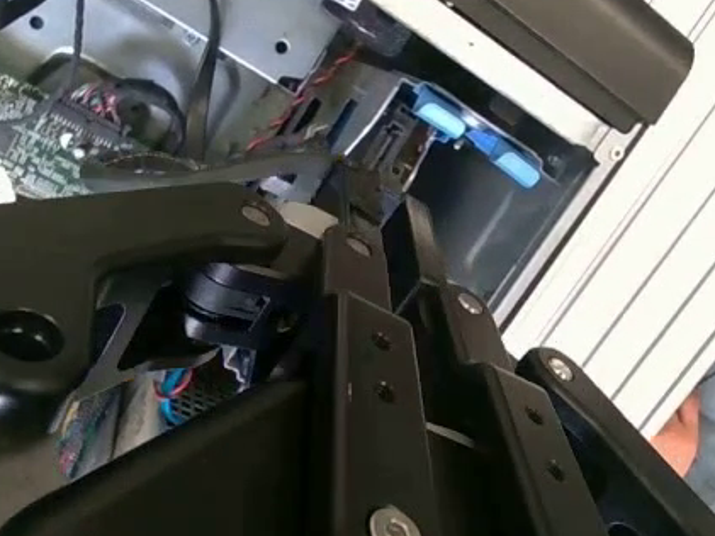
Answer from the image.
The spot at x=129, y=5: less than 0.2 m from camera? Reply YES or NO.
NO.
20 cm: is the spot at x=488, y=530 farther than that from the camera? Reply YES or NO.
NO.
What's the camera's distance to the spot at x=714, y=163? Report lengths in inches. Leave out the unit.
16.8
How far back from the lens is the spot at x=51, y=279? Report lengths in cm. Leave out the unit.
7.6
